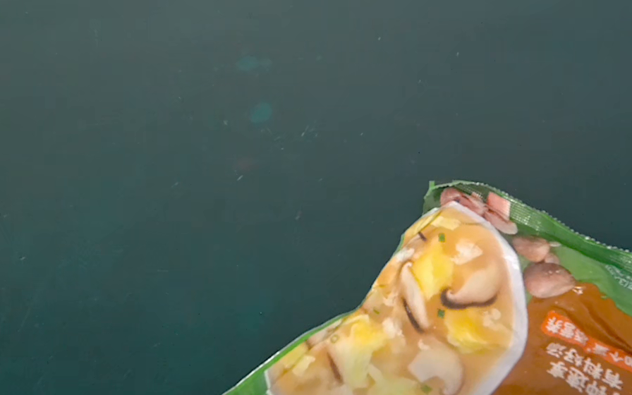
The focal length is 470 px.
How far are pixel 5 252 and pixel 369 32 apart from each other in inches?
9.23

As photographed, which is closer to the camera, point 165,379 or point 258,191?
point 165,379

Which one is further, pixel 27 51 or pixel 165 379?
pixel 27 51

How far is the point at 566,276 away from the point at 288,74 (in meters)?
0.196

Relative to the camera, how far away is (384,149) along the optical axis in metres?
0.248

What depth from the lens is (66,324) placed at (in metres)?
0.210

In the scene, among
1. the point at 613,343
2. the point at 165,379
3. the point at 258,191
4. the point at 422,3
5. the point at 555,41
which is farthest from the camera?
the point at 422,3

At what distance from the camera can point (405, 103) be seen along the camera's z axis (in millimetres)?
269

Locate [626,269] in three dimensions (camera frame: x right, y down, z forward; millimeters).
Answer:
(122, 26, 172)

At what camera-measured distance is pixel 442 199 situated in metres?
0.209

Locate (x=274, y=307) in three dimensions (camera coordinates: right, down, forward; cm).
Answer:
(-1.6, 4.3, 20.0)

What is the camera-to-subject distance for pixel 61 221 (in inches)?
9.73

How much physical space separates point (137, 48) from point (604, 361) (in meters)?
0.320

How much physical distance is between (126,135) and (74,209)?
0.052m

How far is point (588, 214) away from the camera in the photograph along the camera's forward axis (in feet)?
0.677

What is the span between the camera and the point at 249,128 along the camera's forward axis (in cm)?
27.2

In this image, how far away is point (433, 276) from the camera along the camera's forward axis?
0.178m

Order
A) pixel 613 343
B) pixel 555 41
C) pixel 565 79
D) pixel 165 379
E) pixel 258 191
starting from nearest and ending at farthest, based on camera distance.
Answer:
pixel 613 343
pixel 165 379
pixel 258 191
pixel 565 79
pixel 555 41

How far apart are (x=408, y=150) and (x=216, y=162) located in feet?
0.332

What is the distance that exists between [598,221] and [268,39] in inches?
8.93

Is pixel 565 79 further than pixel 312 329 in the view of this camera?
Yes

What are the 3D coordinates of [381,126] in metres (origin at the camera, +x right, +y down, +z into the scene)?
(0.038, -0.036, 0.260)

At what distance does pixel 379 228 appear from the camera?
217 millimetres
